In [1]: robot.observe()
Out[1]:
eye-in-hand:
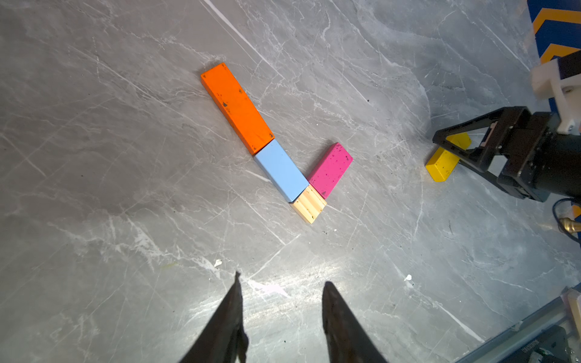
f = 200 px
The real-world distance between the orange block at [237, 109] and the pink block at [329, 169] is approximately 11.7 centimetres.
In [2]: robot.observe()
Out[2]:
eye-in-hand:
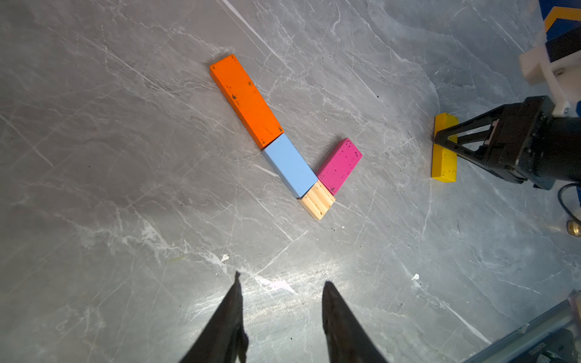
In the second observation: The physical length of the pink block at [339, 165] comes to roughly 6.0 centimetres.
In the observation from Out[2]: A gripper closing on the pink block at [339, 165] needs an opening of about 3.2 centimetres.
